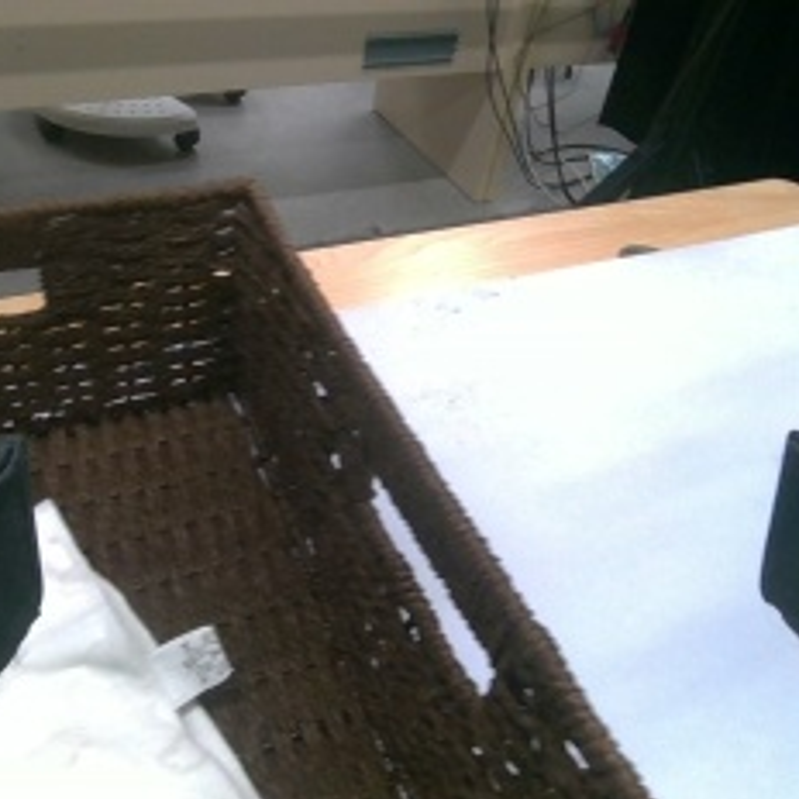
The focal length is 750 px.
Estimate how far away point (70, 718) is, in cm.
24.0
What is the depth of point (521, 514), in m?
0.357
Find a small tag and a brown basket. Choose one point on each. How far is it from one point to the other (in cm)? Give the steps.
Small tag: at (191, 662), depth ≈ 26.4 cm
Brown basket: at (191, 397), depth ≈ 38.3 cm
Gap in the image plane ≈ 9.8 cm
Depth gap = 38.3 − 26.4 = 11.9 cm
Straight-line distance = √(gap in the image plane² + depth gap²) = √(9.8² + 11.9²) = 15.4 cm
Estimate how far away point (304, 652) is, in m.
0.289
